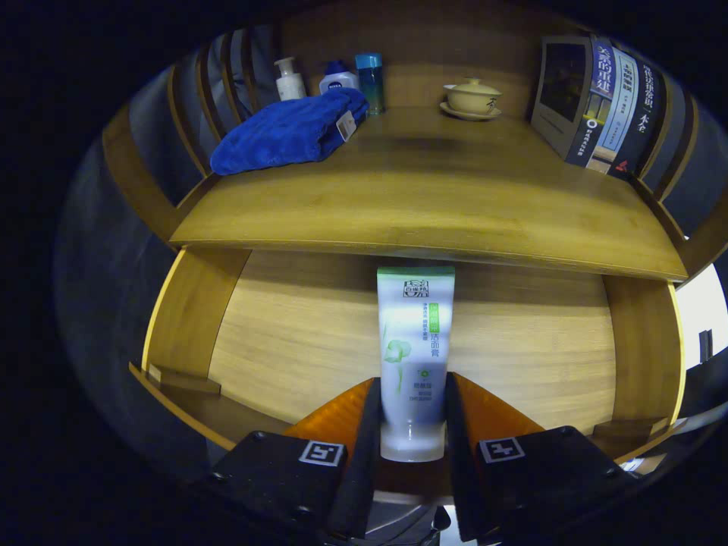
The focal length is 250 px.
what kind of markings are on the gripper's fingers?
they have square black and white markers on them.
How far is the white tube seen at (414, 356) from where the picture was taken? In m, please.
0.117 metres
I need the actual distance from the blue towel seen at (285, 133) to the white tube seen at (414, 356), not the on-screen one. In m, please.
0.253 metres
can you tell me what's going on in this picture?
a gripper is holding a white and green tube in front of an open wooden drawer, with a towel, bottles, a lidded cup and books on the surface above.
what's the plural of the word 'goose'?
the plural of goose is geese.
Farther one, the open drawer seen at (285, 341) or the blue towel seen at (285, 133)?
the open drawer
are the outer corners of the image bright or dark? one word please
dark
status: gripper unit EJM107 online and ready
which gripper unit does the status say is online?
the status says unit EJM107 is online.
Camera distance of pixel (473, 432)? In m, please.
0.066 metres
